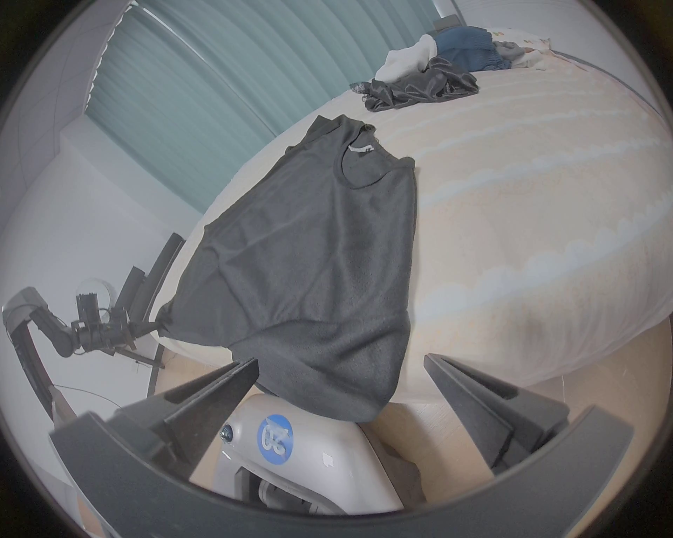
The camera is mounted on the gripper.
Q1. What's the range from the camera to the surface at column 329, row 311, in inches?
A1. 4.9 in

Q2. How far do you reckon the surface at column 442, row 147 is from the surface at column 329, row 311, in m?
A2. 0.188 m

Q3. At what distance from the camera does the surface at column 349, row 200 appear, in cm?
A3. 17.2 cm

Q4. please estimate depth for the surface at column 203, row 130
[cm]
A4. 124.9 cm

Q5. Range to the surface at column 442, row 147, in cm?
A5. 14.5 cm

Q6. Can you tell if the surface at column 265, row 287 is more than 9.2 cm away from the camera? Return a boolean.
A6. true

